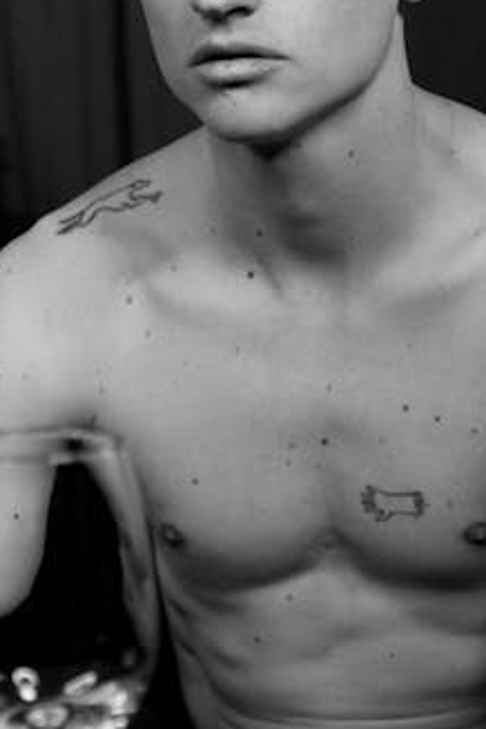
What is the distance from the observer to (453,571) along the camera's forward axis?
5.79ft

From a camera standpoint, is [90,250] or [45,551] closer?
[45,551]

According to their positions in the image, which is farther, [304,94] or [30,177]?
[30,177]

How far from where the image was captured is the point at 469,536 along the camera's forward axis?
1.75 meters

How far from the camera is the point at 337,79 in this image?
5.27 ft

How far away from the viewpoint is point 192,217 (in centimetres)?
185

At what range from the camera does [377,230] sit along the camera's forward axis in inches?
69.3

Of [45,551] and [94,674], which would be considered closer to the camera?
[94,674]

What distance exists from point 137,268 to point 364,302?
206mm

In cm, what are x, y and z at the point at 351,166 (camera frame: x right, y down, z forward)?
(9, -16, 172)

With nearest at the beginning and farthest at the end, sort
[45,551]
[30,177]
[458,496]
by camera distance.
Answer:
[45,551]
[458,496]
[30,177]

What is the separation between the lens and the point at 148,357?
1.81 meters

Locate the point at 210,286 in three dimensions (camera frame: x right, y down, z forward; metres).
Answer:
(-0.03, -0.07, 1.82)

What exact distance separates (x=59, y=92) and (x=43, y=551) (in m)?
1.40

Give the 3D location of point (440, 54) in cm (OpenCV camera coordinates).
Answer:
(29, -45, 308)

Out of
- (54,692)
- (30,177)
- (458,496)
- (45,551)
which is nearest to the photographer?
(54,692)

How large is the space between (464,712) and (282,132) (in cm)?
54

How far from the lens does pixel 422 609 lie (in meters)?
1.79

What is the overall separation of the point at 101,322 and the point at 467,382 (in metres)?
0.32

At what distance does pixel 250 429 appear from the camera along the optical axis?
5.84 ft

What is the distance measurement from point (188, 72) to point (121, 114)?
139 centimetres

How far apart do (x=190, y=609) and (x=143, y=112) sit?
47.6 inches

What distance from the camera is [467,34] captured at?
3.09 meters
